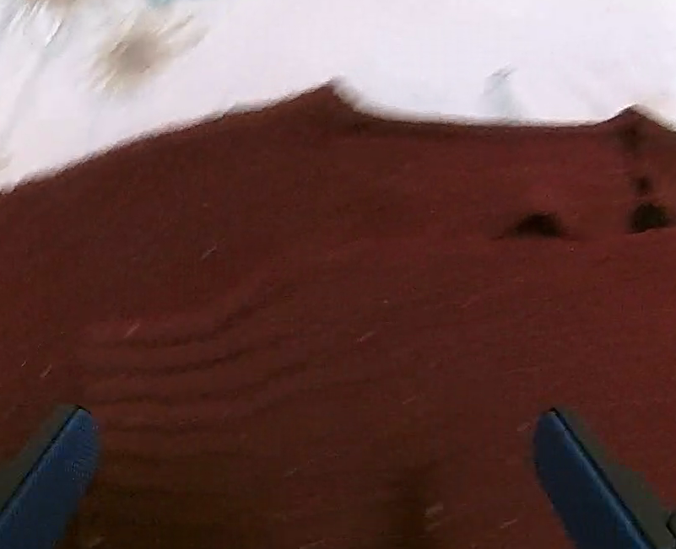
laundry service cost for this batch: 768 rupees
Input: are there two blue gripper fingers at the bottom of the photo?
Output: yes, one on each side
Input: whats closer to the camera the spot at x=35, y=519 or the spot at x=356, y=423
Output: the spot at x=35, y=519
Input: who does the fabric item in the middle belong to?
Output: can't tell from the photo
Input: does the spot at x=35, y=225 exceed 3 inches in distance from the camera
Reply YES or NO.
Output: YES
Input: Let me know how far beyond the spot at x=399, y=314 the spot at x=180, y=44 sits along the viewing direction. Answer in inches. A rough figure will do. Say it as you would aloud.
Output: two inches
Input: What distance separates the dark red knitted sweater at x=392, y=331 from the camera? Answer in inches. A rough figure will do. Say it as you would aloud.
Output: seven inches
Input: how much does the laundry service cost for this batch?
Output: 768 rupees
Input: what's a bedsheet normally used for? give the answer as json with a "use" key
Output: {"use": "covering a mattress"}
